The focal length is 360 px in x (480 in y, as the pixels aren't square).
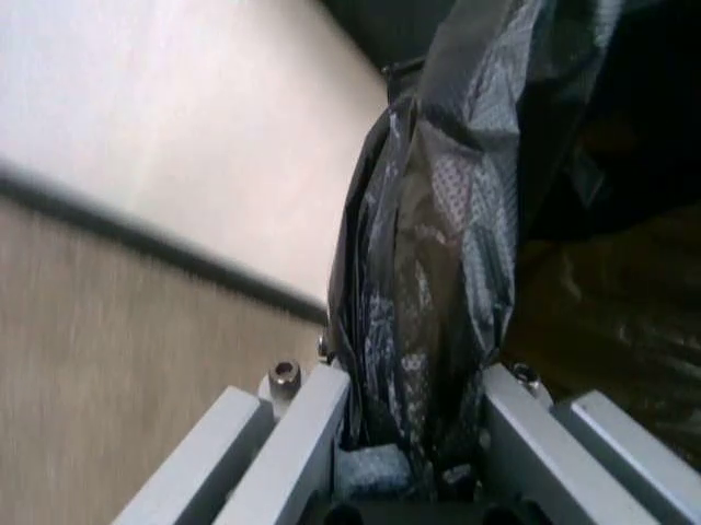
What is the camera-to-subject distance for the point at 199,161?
460mm

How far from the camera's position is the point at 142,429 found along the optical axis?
0.469 meters

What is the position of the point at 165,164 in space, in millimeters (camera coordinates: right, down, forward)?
(-237, -100, 455)

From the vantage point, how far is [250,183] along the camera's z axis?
1.624 feet

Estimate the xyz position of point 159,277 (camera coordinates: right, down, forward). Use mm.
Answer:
(-305, 12, 567)

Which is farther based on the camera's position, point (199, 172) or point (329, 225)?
point (329, 225)

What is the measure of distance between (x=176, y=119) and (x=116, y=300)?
23.2 centimetres

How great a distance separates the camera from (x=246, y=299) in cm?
65.9

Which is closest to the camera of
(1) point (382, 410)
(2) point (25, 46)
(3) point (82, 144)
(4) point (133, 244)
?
(1) point (382, 410)

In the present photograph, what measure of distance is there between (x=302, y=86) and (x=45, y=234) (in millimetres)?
386

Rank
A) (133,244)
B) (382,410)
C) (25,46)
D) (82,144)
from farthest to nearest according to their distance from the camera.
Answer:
(133,244)
(82,144)
(25,46)
(382,410)

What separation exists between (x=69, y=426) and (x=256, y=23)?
0.410 metres

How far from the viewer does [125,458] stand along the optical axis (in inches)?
17.41

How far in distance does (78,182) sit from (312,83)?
0.319 meters

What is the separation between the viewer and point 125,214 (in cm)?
49.8

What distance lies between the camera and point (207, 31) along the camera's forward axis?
359 mm

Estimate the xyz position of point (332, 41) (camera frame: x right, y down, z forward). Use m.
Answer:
(-0.018, -0.184, 0.383)

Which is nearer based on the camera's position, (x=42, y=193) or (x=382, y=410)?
(x=382, y=410)

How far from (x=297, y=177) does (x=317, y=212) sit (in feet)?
0.204

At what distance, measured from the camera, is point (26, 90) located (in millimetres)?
371

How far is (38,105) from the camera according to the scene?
0.382 meters

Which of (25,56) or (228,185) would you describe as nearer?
(25,56)

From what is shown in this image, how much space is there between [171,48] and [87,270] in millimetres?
285
